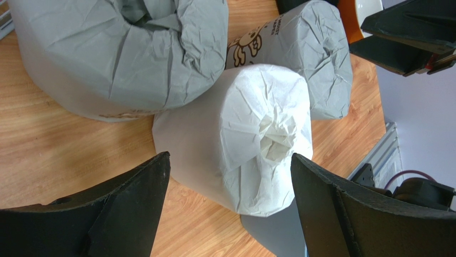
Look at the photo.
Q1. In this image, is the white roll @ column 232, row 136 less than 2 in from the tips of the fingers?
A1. Yep.

